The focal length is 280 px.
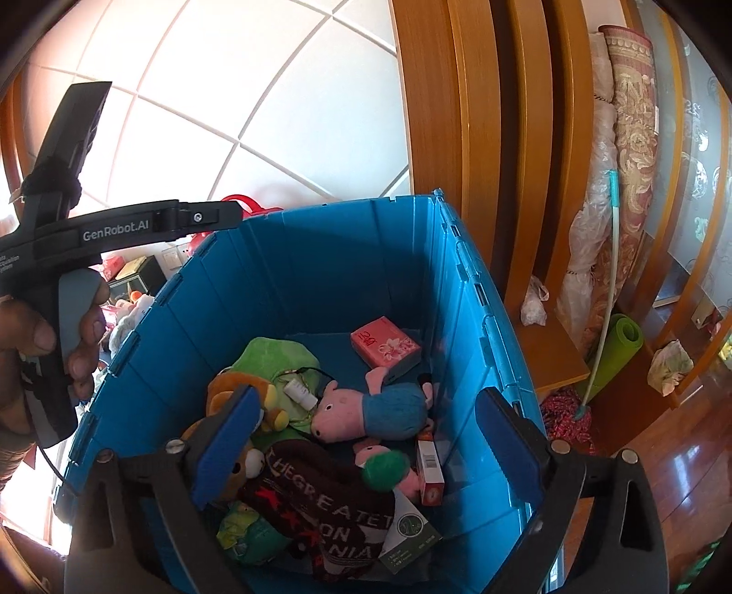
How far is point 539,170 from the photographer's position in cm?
52.4

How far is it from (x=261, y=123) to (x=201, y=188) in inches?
10.65

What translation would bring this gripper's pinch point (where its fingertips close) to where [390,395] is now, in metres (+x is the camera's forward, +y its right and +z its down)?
(0.280, 0.037, 0.092)

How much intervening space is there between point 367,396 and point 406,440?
95mm

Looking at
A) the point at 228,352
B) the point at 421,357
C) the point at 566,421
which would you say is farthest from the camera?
the point at 566,421

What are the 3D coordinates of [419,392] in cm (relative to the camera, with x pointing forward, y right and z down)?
(41.3, 8.2, 12.6)

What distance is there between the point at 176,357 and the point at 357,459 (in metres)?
0.287

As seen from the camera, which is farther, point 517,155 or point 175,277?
point 517,155

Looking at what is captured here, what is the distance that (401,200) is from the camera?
0.452m

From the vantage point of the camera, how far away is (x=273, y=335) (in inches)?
23.40

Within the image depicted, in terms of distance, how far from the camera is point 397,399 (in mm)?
403

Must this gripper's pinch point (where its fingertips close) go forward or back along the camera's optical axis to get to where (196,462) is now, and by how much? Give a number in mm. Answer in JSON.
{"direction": "back", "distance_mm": 66}

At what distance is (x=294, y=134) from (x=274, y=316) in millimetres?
468

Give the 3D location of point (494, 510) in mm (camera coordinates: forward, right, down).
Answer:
(154, 96, 149)

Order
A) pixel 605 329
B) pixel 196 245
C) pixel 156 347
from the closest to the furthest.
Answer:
pixel 156 347 < pixel 196 245 < pixel 605 329

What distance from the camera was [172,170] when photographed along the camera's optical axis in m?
0.622

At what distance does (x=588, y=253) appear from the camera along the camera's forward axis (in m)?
0.662

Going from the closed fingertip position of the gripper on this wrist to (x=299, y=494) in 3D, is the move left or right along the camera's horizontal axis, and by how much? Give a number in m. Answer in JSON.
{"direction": "left", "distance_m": 0.071}

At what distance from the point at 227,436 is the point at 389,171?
0.746m

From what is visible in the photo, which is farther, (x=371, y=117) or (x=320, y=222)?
(x=371, y=117)

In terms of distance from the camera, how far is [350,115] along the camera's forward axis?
586 mm

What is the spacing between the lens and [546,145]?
47.8 centimetres

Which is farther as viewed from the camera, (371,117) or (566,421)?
(566,421)

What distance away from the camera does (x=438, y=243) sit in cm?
40.7

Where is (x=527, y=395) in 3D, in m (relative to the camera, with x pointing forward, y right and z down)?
(0.158, 0.107, 0.057)

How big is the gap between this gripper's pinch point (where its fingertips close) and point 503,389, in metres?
0.099

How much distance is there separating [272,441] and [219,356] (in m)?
0.177
